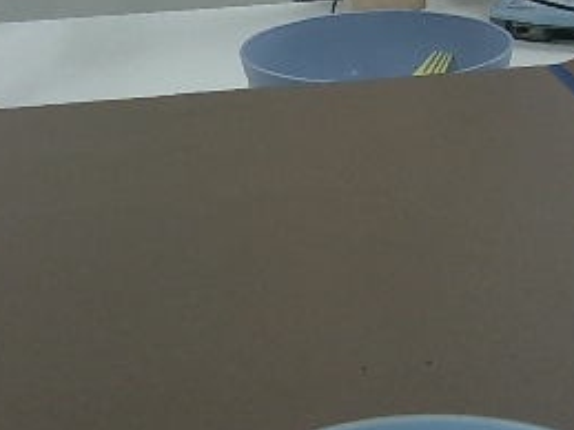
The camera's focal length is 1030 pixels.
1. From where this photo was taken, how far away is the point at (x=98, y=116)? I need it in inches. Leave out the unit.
23.9
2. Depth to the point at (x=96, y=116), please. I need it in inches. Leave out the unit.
23.9
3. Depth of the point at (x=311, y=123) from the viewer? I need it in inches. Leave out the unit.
22.5
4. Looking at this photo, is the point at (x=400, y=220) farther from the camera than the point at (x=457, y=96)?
no
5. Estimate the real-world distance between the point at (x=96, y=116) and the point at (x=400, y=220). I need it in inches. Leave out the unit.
9.1
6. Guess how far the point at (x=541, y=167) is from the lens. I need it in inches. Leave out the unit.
19.3
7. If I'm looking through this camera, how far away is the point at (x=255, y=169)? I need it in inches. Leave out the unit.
20.3
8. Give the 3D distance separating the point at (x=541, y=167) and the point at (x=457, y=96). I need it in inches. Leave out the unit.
4.6
